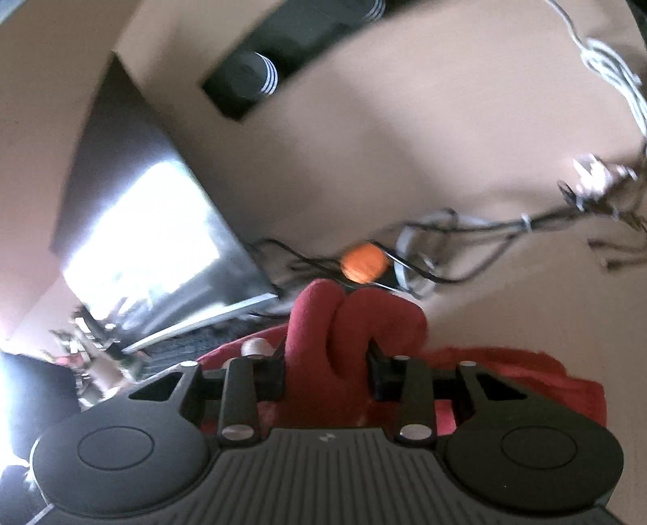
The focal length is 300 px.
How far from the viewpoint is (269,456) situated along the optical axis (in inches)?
1.96

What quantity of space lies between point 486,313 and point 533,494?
0.35m

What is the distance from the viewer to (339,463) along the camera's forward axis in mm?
48

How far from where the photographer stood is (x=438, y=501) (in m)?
0.04

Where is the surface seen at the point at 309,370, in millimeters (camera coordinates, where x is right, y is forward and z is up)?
(-8, 103, -32)

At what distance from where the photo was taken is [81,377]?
88.9 centimetres

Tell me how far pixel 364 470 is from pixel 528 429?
3.8 centimetres

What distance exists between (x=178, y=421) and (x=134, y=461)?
0.02 metres

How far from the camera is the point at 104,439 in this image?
1.77 inches

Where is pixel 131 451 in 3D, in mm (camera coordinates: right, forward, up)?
(-41, 45, -35)

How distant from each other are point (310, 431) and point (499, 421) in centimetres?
4.2

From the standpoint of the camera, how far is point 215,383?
8.6cm

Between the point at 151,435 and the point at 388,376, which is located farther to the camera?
the point at 388,376

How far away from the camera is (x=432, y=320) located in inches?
15.73

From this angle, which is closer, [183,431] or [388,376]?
[183,431]

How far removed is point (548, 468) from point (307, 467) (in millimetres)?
48

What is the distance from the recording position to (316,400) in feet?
0.33

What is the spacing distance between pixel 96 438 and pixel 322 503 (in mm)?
51

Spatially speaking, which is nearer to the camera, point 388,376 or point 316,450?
point 316,450

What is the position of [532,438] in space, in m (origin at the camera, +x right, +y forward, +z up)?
(0.043, 0.048, -0.034)

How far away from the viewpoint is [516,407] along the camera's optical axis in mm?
58
